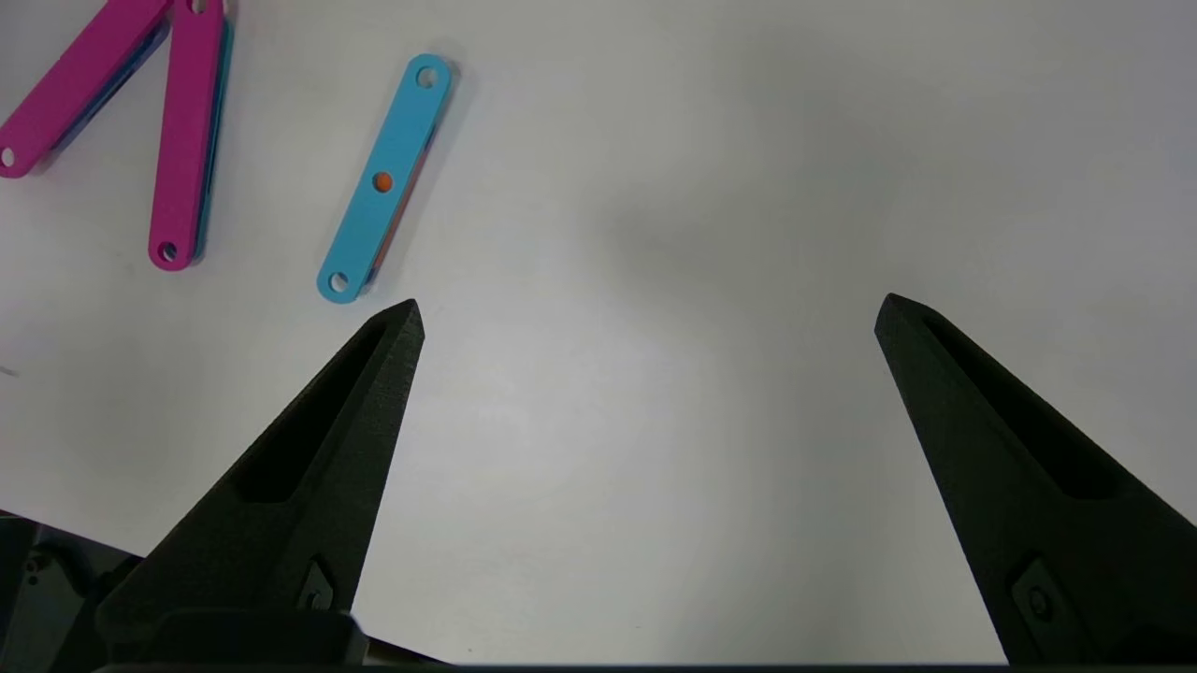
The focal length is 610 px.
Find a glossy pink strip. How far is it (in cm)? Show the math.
Position in the image: (193, 71)
Opposite edges: (162, 132), (208, 137)
Apparent size = √((208 − 162)² + (137 − 132)²) = 46 px
Physical size ≈ 2.2 cm
Distance from the camera = focal length × physical size / apparent size = 610 × 2.2 / 46 = 29.2 cm
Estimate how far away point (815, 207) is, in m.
0.28
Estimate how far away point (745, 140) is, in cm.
27.6
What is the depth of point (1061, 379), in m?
0.28
